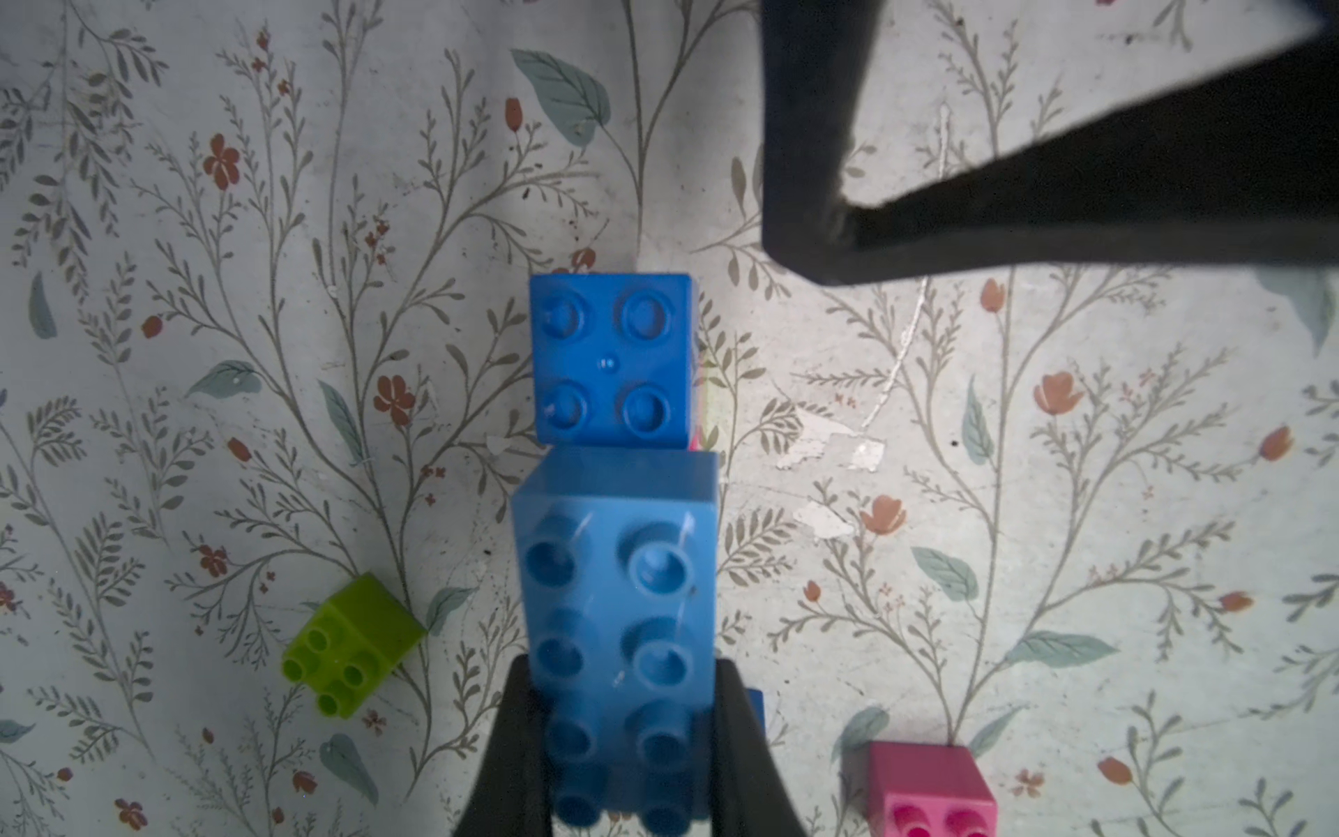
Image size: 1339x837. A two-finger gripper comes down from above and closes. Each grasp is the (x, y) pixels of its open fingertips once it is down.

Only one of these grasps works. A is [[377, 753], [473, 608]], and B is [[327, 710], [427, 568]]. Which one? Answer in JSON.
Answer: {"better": "B", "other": "slips"}

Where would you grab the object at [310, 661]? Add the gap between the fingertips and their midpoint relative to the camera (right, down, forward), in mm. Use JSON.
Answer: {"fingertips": [[312, 582], [419, 689]], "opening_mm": 54, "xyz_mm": [-113, 75, 175]}

